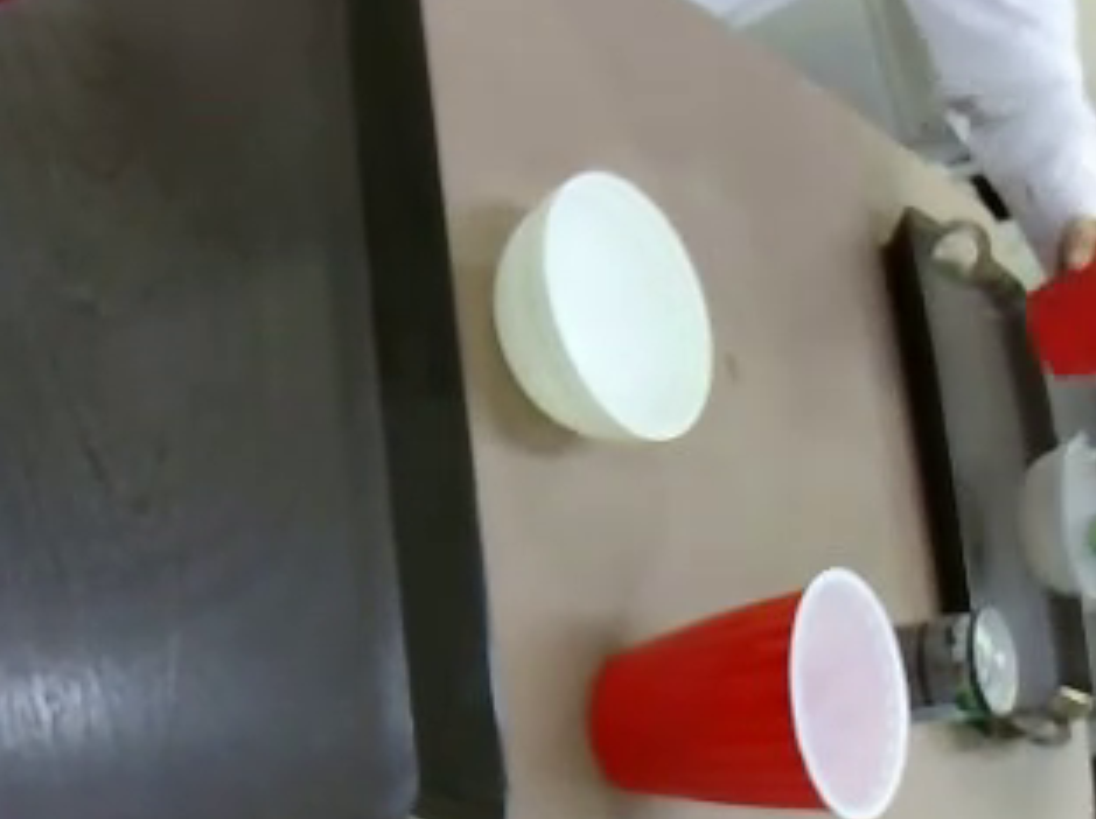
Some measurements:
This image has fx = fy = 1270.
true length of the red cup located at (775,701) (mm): 128
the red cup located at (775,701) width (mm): 77
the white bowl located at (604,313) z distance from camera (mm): 490
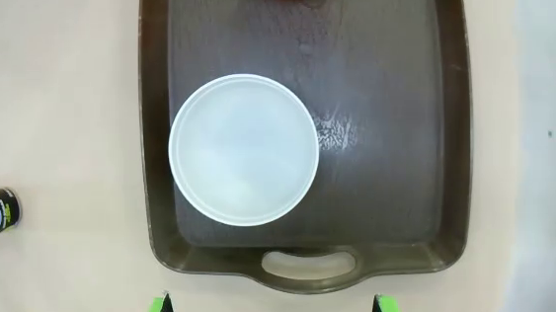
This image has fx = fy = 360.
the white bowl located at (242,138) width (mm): 113
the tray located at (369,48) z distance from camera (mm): 286
